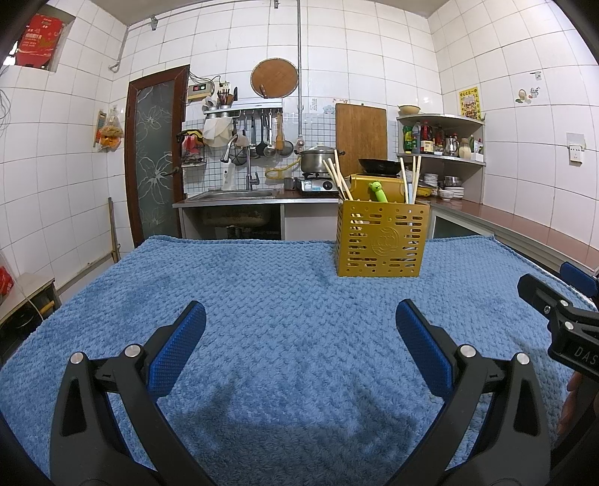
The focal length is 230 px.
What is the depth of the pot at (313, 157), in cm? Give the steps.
Physical size ≈ 17.0 cm
Opposite edges: (317, 145), (317, 173)
Apparent size = 173 - 145 = 28 px
Distance from the camera = focal length * physical size / apparent size = 230 * 17.0 / 28 = 139.6 cm
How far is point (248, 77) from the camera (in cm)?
145.9
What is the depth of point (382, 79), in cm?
152.5
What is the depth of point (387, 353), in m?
0.211
